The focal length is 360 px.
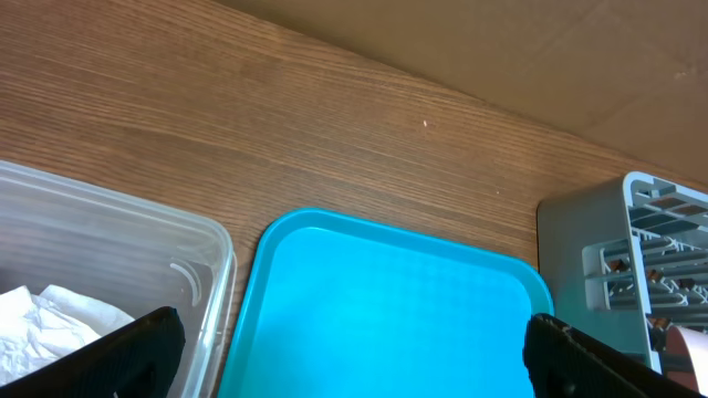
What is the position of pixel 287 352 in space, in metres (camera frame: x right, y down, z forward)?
(-0.056, 0.125, 0.296)

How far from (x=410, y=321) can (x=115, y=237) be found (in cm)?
26.1

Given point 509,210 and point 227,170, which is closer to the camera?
point 227,170

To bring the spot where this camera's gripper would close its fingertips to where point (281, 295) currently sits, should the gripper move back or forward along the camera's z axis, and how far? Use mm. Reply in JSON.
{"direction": "forward", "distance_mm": 214}

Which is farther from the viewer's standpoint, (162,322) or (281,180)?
(281,180)

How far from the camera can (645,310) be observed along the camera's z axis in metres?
0.292

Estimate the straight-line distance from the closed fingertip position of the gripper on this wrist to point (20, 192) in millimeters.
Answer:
227

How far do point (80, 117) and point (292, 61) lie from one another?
20.6 centimetres

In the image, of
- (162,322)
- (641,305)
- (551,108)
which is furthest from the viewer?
(551,108)

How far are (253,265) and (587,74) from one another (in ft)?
1.323

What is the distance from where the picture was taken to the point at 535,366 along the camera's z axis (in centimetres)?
9.0

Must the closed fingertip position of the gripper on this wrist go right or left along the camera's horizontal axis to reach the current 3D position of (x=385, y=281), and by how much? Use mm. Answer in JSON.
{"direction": "right", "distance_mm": 30}

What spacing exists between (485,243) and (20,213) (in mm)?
415

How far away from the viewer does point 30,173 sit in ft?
0.630

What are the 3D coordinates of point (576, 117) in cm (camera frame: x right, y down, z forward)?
(28.6, -10.7, 45.9)

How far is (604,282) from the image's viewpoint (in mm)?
331

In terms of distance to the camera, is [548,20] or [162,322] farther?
[548,20]

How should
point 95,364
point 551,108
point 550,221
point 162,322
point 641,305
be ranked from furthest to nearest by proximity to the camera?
point 551,108, point 550,221, point 641,305, point 162,322, point 95,364

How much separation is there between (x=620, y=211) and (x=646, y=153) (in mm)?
252

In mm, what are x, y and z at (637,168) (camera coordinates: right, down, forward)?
(407, -46, 512)

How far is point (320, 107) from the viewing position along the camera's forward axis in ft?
1.259

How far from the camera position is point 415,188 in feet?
1.269

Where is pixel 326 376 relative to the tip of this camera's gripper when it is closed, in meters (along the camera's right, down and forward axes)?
(-0.022, 0.113, 0.204)

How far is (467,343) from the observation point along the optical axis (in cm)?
34.4

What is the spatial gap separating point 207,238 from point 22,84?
0.243 m

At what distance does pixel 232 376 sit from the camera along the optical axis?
274 mm

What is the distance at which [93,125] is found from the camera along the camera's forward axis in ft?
1.015
